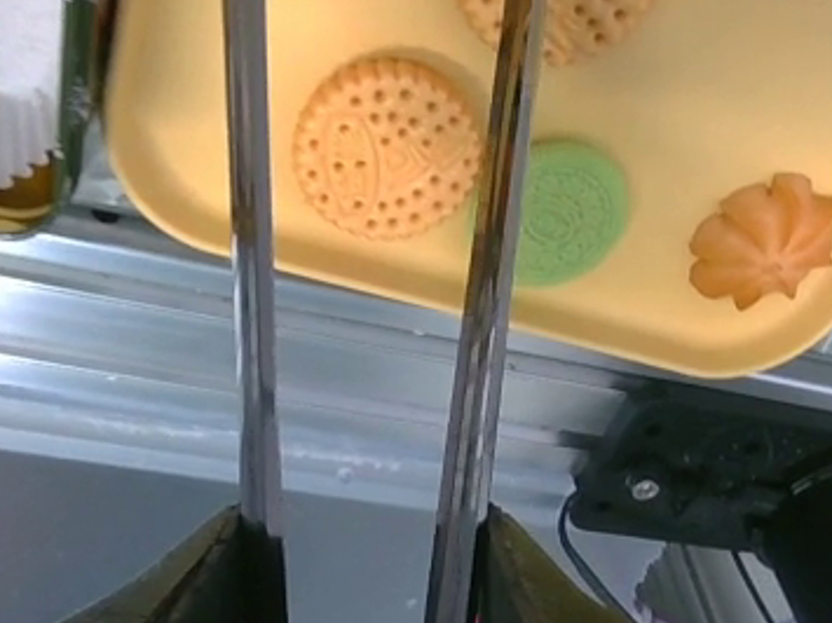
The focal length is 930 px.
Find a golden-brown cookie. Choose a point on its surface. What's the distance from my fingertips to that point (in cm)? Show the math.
Where the fingertips would meet: at (364, 531), depth: about 14.9 cm
Golden-brown cookie: at (387, 153), depth: about 23.3 cm
Forward = object depth - fingertip depth = 23.3 - 14.9 = 8.4 cm
Right of the fingertips: about 0.3 cm
Down from the fingertips: about -8.5 cm
Distance = sqrt(forward^2 + right^2 + down^2) = sqrt(8.4^2 + 0.3^2 + (-8.5)^2) = 12.0 cm
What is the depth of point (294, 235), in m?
0.253
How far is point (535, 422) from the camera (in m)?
0.323
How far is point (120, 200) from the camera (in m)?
0.250
